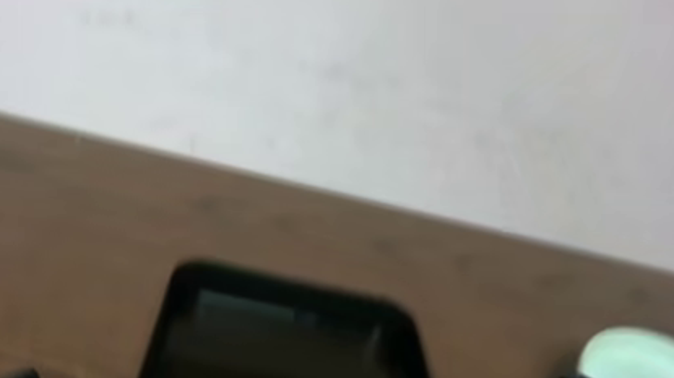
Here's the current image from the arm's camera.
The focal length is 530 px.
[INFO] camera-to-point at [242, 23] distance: 53.2cm
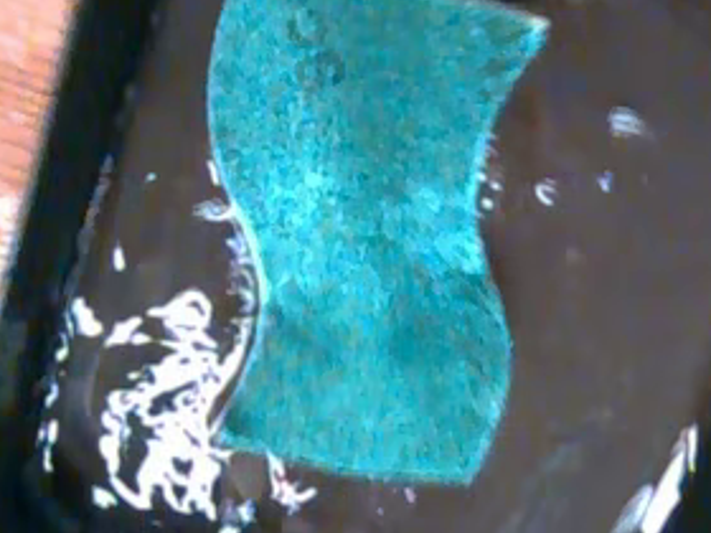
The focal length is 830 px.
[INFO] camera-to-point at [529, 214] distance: 21.7cm
